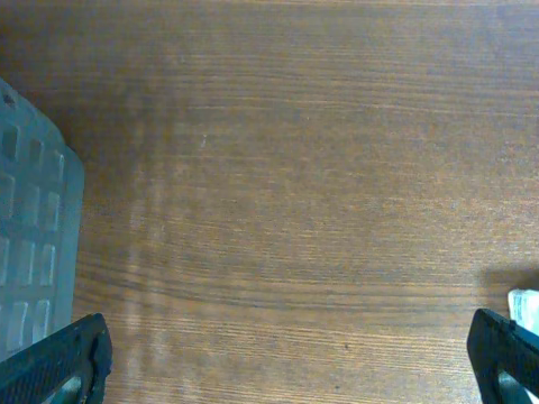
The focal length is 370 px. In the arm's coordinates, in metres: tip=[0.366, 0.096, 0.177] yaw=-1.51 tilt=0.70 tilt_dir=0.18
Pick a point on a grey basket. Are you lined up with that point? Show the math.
Grey basket: at (7, 170)
Going straight down, the gripper lands at: (313, 305)
Gap right in the image: about -0.179 m
Gap up in the image: about 0.077 m
Image right, in the arm's axes = (cos(yaw), sin(yaw)) = (cos(-1.51), sin(-1.51)) = (0.061, -0.998)
Image up, in the arm's axes = (-sin(yaw), cos(yaw)) = (0.998, 0.061)
Move = gap right * image right + gap up * image up = -0.179 * (0.061, -0.998) + 0.077 * (0.998, 0.061) = (0.066, 0.183) m
Target = tip + move = (0.366, 0.096) + (0.066, 0.183) = (0.432, 0.279) m
Length of the move = sqrt(0.066^2 + 0.183^2) = 0.195 m
Lined up (within 0.02 m)? 0.195 >= 0.02, so no
